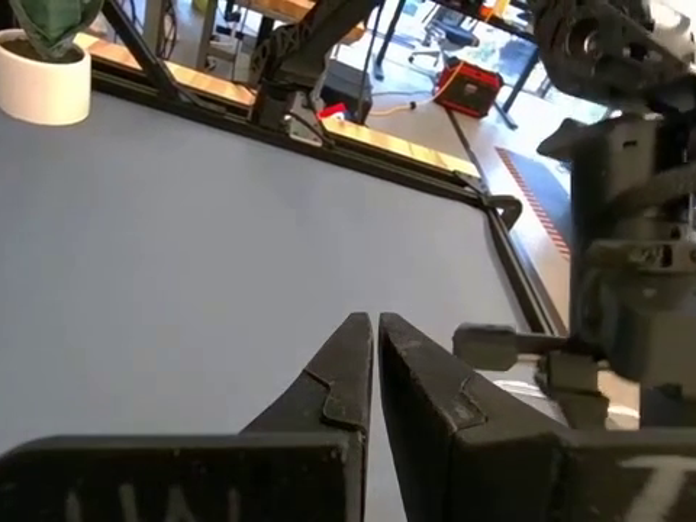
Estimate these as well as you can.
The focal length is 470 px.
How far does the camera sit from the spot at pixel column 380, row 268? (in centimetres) about 56 centimetres
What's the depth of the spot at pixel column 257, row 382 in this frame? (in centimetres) about 38 centimetres
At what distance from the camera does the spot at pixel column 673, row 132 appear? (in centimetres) about 23 centimetres
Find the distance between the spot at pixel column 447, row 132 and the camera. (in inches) about 144 inches
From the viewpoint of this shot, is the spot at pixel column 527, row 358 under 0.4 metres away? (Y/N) Y
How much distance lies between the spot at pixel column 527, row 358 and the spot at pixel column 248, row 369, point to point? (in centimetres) about 22 centimetres
